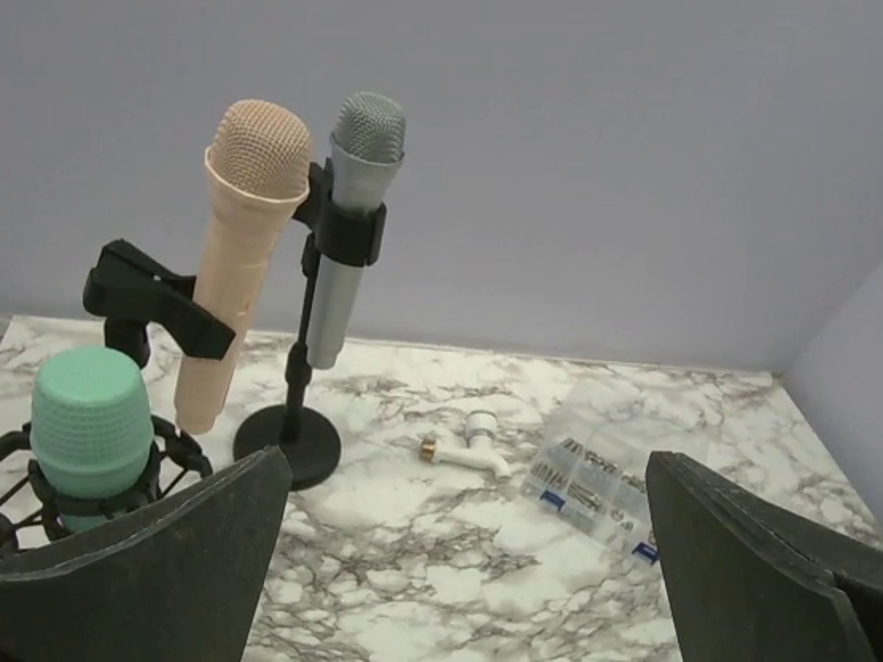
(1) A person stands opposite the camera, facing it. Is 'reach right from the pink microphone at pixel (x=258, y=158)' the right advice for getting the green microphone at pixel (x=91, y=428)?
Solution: Yes
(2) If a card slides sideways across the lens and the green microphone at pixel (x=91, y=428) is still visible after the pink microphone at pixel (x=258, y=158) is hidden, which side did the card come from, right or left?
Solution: Right
